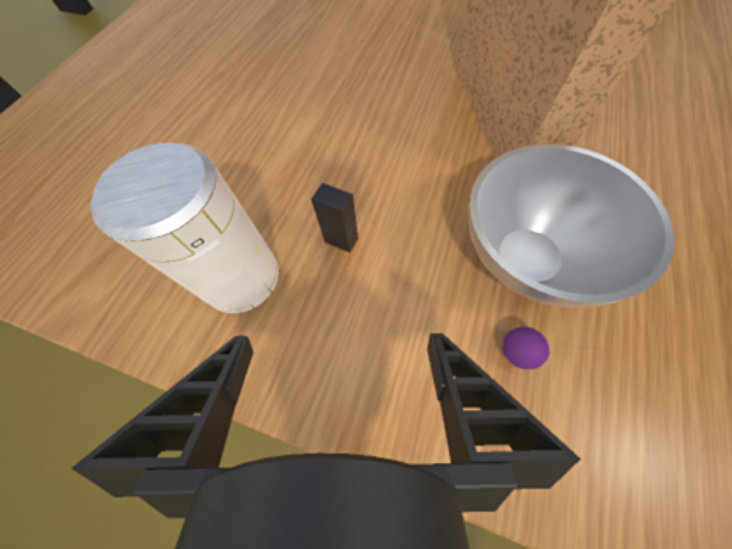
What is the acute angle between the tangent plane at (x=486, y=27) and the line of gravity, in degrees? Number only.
0

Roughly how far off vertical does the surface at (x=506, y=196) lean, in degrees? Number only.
35

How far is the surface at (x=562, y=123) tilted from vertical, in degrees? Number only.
0

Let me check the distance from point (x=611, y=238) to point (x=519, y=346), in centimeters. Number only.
11.7

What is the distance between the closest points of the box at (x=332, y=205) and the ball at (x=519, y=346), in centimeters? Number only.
14.2

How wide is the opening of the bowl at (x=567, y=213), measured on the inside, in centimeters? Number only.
12.0

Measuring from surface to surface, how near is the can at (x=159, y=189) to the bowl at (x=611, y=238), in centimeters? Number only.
15.1

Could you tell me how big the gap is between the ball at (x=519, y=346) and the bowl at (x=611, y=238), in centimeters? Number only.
2.0

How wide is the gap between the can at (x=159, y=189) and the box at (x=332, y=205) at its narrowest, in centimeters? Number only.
4.6

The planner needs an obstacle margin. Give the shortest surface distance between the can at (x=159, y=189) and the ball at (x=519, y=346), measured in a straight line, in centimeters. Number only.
18.5

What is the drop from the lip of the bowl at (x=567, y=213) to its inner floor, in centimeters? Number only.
5.8

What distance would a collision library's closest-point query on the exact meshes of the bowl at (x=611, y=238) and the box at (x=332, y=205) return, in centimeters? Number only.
8.4

